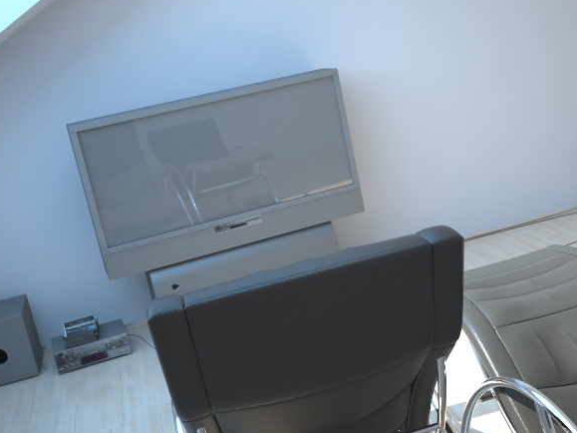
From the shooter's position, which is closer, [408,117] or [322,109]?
[322,109]

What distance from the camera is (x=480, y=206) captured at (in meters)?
6.43

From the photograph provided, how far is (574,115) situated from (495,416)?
11.1 feet

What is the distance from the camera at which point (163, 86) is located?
5849mm

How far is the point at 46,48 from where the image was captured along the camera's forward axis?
223 inches

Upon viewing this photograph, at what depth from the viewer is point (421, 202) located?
20.8 feet

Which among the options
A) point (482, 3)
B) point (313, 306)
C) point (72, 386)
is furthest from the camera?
point (482, 3)

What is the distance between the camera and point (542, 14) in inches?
247

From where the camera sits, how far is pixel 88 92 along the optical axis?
577 centimetres

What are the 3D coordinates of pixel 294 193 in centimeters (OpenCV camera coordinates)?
(4, -15, 569)

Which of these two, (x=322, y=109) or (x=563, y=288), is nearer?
(x=563, y=288)

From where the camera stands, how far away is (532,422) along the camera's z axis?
268 cm

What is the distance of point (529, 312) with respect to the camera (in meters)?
3.01

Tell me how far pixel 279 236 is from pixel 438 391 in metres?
3.42

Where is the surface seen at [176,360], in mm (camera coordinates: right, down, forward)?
(-246, 320, 1982)

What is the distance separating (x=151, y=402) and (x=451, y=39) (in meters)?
3.24

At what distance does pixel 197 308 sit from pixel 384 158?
441cm

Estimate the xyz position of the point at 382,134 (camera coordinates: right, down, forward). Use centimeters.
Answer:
(66, -58, 619)

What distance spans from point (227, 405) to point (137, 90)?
4008mm

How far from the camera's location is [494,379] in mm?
2701

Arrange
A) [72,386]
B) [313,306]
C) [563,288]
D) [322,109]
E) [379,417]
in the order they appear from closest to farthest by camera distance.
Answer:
[313,306], [379,417], [563,288], [72,386], [322,109]

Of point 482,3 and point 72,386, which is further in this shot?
point 482,3

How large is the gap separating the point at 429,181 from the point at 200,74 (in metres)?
1.78
